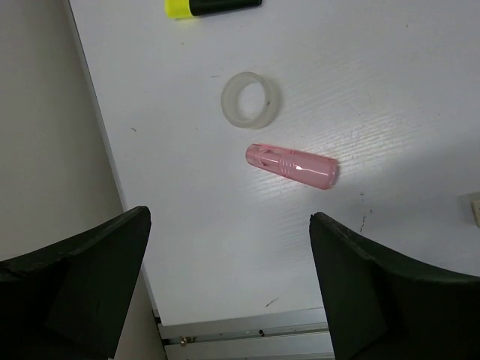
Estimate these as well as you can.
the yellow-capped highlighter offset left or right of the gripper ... left 5.3 cm
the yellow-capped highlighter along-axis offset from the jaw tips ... 23.9 cm
